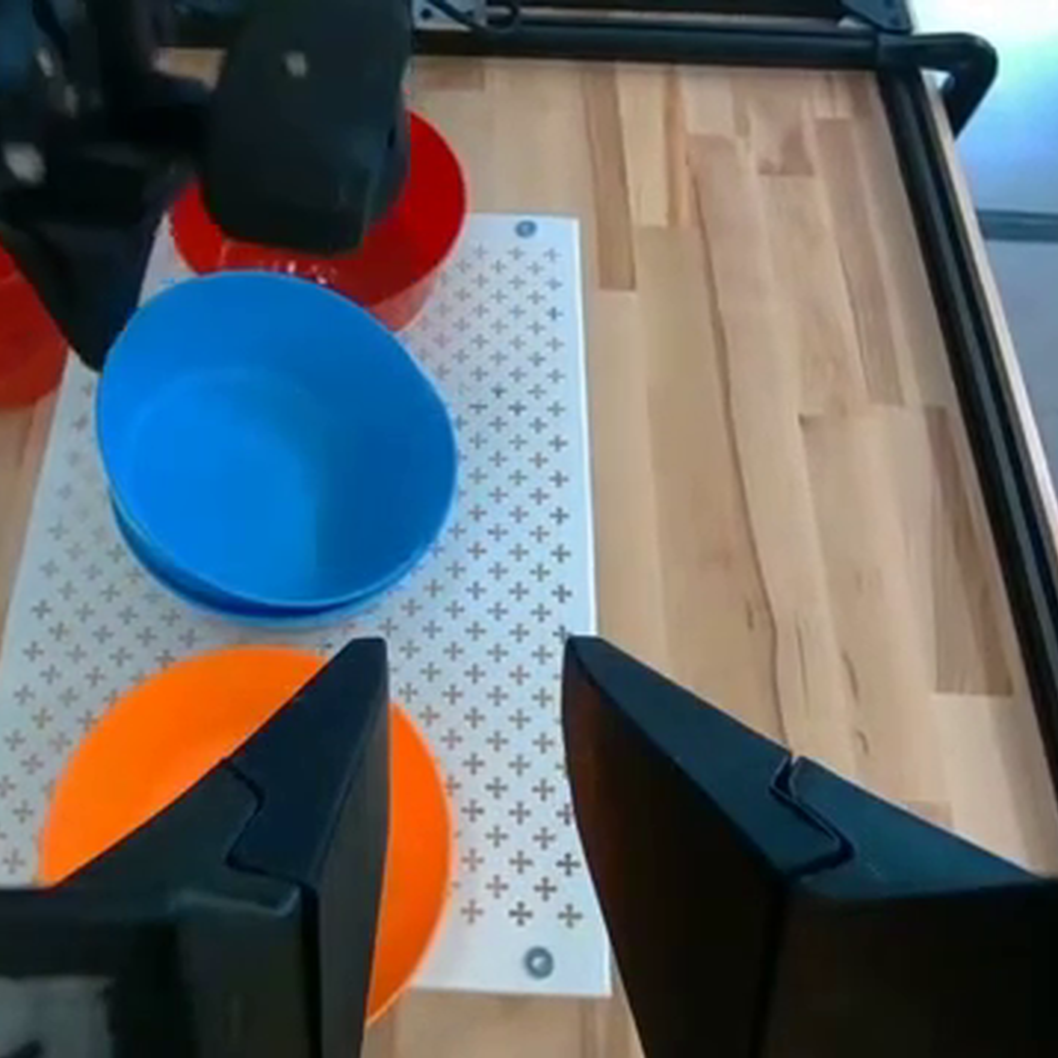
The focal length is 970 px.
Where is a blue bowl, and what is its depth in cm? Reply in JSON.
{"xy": [276, 438], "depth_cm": 37.0}
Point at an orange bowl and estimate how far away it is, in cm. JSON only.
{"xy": [178, 725], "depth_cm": 30.4}
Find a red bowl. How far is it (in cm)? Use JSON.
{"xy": [382, 276], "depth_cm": 39.7}
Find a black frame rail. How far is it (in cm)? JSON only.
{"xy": [846, 42], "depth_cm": 66.1}
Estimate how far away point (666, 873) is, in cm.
7.8
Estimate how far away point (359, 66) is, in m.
0.22
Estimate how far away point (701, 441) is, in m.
0.54
